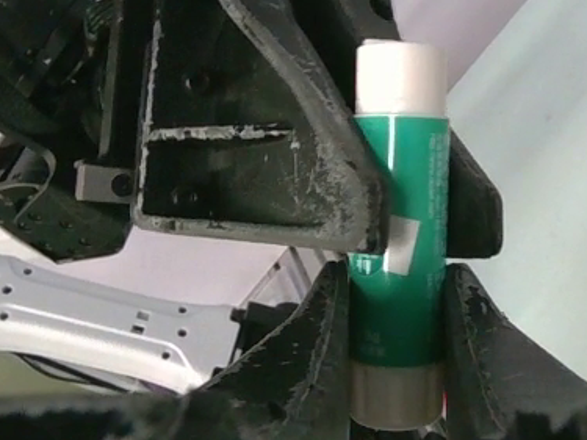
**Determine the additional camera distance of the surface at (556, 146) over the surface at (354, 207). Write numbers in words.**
forty-four centimetres

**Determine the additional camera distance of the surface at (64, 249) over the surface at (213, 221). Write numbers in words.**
sixteen centimetres

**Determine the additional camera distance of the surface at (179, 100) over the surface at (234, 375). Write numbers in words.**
eight centimetres

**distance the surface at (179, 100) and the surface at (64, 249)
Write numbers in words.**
seventeen centimetres

